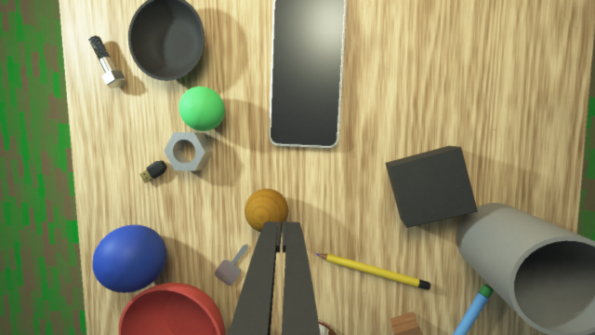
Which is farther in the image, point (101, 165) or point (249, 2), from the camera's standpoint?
point (101, 165)

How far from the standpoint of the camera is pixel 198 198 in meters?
0.332

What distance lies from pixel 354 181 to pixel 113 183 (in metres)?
0.267

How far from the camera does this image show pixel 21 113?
1.108 m

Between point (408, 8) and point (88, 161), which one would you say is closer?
point (408, 8)

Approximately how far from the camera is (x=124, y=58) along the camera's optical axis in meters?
0.328

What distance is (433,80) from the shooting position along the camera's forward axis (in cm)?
28.4

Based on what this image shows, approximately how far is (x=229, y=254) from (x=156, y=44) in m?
0.234

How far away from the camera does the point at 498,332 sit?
0.298m

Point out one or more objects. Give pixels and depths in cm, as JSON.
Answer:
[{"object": "ball", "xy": [265, 208], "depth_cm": 27.8}, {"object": "key", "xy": [230, 268], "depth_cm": 33.1}, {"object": "mug", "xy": [542, 275], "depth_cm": 25.5}, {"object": "box", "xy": [431, 186], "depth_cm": 26.3}, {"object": "phone", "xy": [307, 73], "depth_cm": 29.3}, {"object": "pen", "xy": [376, 271], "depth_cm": 30.3}]

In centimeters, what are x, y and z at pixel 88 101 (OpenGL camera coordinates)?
(-23.2, 7.3, -34.0)

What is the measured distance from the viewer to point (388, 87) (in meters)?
0.291

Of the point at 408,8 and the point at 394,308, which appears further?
the point at 394,308

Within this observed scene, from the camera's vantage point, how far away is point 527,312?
0.218 meters

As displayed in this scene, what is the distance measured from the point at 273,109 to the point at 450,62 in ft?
0.556

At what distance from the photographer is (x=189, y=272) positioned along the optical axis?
13.48 inches

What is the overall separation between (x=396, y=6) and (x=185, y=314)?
0.387m

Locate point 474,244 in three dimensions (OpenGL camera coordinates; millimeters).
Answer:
(147, -64, -255)
